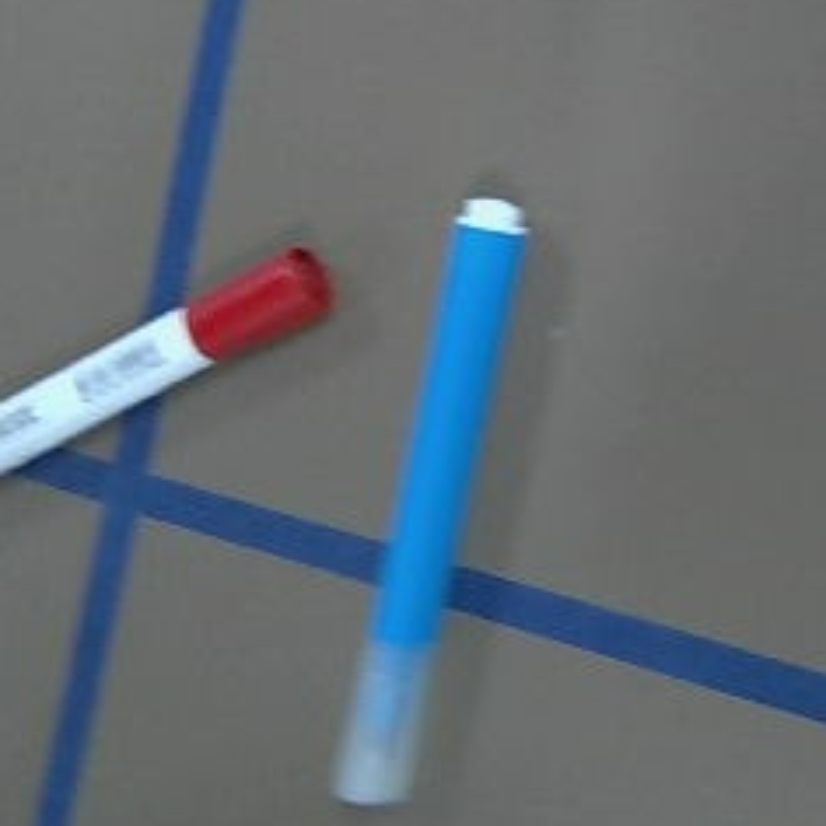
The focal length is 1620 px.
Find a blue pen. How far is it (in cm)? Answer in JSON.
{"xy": [383, 726], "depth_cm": 37.1}
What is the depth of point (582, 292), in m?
0.36
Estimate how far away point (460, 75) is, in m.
0.38
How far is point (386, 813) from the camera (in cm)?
37.1
